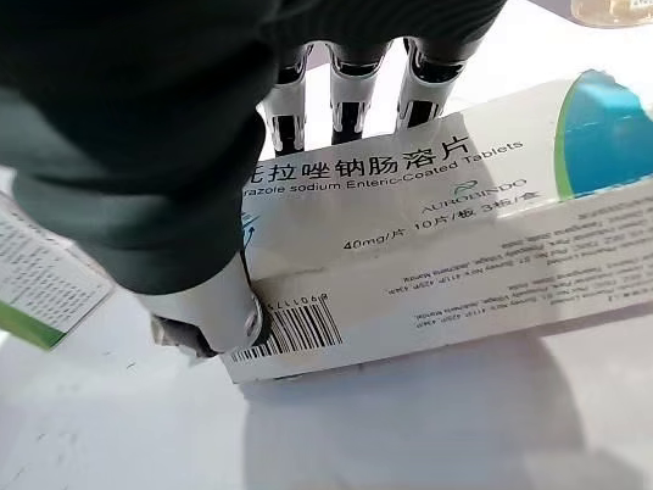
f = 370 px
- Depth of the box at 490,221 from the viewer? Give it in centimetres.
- roughly 7.6 cm
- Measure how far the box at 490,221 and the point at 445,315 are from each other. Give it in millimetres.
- roughly 23 mm
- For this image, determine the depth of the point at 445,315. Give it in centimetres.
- roughly 8.4 cm
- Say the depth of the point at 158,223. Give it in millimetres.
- roughly 49 mm
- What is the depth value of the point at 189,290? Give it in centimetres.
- roughly 6.2 cm
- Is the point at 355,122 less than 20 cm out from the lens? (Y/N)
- Y
